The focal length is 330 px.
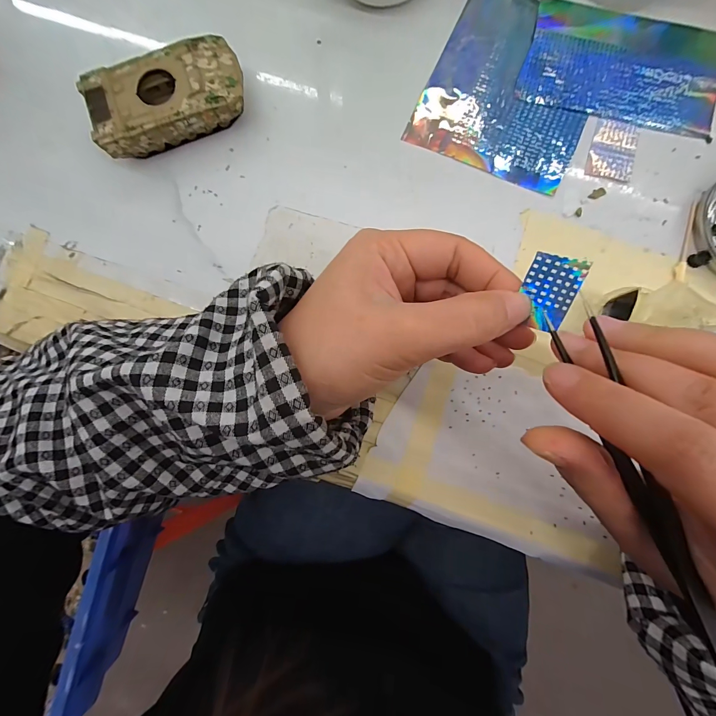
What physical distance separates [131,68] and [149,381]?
0.220 meters

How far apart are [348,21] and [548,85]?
0.144 m

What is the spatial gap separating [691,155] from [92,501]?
39.8 centimetres

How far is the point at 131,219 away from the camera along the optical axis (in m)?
0.219

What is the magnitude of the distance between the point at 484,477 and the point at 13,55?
0.458m

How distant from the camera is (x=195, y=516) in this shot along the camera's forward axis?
74.0cm

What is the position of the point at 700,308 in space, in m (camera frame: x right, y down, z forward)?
(0.177, -0.026, 0.170)

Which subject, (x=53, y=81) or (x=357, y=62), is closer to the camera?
(x=357, y=62)

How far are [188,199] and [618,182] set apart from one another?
283 mm

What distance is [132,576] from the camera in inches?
17.04

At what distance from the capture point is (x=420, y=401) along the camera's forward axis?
20.5 cm

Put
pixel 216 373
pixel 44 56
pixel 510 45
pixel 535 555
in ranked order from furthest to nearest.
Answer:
1. pixel 44 56
2. pixel 510 45
3. pixel 535 555
4. pixel 216 373

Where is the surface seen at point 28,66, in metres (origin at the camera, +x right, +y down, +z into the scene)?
(-0.254, -0.225, 0.254)

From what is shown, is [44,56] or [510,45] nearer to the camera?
[510,45]

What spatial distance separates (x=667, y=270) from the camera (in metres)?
0.204

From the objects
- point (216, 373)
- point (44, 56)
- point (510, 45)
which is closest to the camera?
point (216, 373)

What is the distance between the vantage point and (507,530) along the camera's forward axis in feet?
0.650

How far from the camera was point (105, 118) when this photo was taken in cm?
20.3

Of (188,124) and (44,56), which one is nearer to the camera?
(188,124)

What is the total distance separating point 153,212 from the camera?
22.1 cm

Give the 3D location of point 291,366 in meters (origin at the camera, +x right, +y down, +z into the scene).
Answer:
(-0.024, 0.003, 0.116)

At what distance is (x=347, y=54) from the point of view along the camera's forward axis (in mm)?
230

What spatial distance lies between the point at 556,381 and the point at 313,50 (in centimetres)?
26.7
